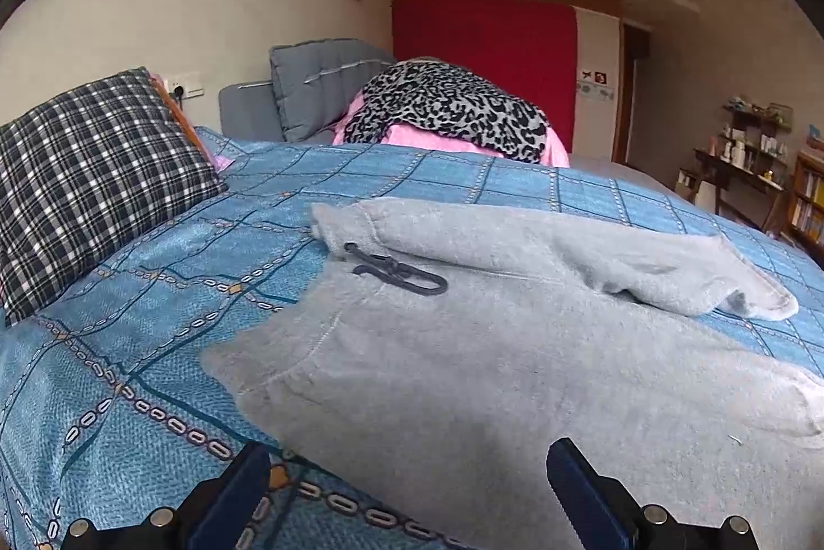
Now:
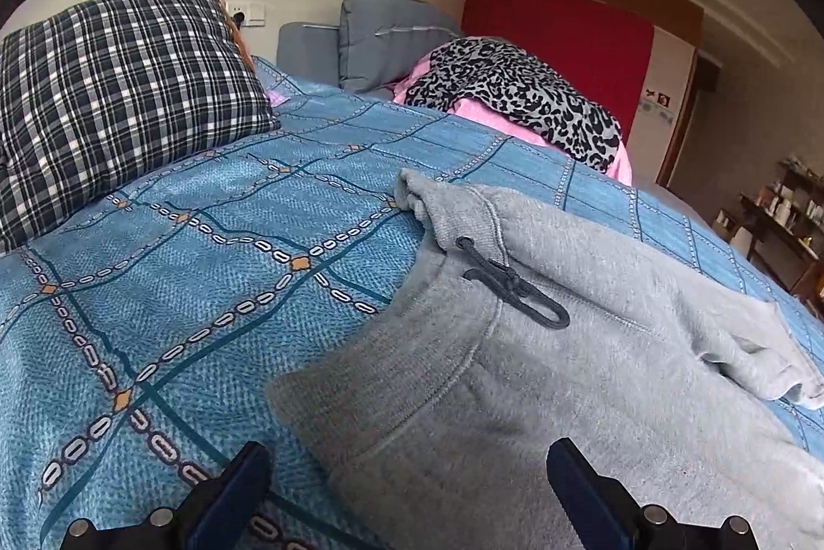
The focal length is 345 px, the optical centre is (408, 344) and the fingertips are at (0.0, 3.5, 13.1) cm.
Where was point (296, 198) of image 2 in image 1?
[236, 245]
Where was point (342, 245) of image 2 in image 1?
[267, 272]
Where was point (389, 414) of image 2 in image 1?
[275, 362]
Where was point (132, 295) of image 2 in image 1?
[123, 332]
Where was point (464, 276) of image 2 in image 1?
[354, 272]
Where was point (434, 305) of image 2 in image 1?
[318, 294]
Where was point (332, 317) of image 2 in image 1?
[257, 320]
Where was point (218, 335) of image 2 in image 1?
[178, 341]
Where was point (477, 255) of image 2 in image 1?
[362, 254]
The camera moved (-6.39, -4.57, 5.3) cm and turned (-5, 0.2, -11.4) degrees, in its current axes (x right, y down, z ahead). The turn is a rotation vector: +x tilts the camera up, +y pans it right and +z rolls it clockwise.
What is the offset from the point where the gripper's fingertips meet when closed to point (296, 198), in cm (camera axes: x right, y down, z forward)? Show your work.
In image 1: (236, 245)
Lens distortion: too large to triangulate
Estimated depth: about 26.2 cm
Right of the camera: about -9.5 cm
Down from the camera: about -12.3 cm
From the fingertips = (right, down, depth) - fingertips = (-9.5, -12.3, 26.2) - (0.0, 3.5, 13.1) = (-9.5, -15.8, 13.1) cm
Between the fingers? no
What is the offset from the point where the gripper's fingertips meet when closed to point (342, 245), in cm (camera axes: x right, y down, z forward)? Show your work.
In image 1: (267, 272)
Lens distortion: too large to triangulate
Estimated depth: about 22.2 cm
Right of the camera: about -4.4 cm
Down from the camera: about -6.6 cm
From the fingertips = (right, down, depth) - fingertips = (-4.4, -6.6, 22.2) - (0.0, 3.5, 13.1) = (-4.4, -10.1, 9.1) cm
Between the fingers? no
